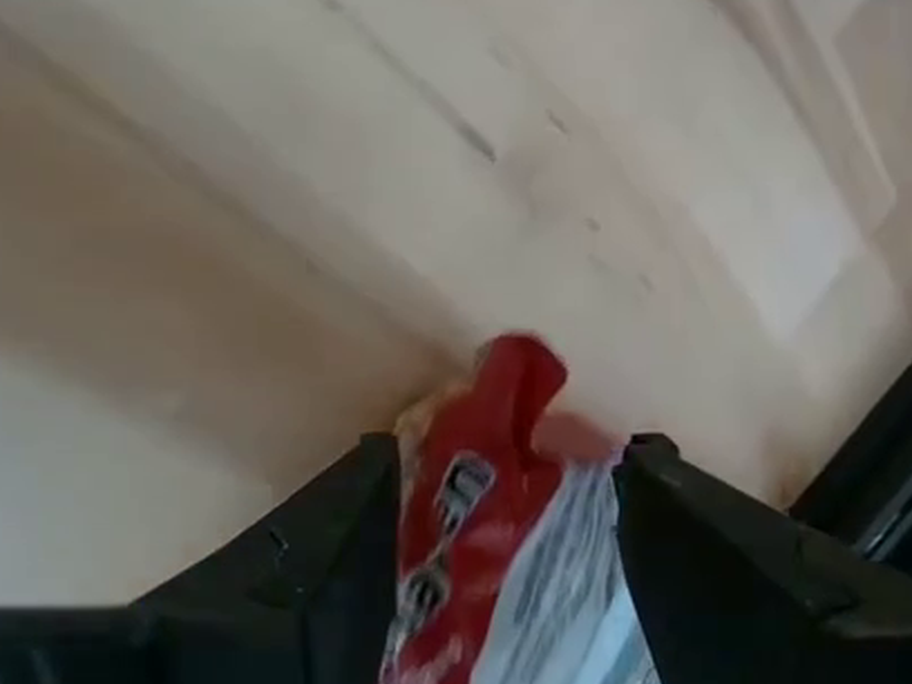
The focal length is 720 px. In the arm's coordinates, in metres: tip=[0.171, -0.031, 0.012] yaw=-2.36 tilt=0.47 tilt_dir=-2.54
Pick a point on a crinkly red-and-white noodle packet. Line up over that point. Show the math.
Crinkly red-and-white noodle packet: at (488, 551)
Spot straight below the gripper: (513, 465)
Gap right in the image ≈ -0.006 m
Gap up in the image ≈ -0.011 m
Image right, in the arm's axes = (cos(yaw), sin(yaw)) = (cos(-2.36), sin(-2.36)) = (-0.710, -0.704)
Image up, in the arm's axes = (-sin(yaw), cos(yaw)) = (0.704, -0.710)
Move = gap right × image right + gap up × image up = -0.006 × (-0.710, -0.704) + (-0.011) × (0.704, -0.710) = (-0.003, 0.012) m
Target = tip + move = (0.171, -0.031) + (-0.003, 0.012) = (0.168, -0.019) m
Length of the move = √((-0.003)² + 0.012²) = 0.012 m
Lined up before the move (within 0.02 m)? 0.012 < 0.02, so yes
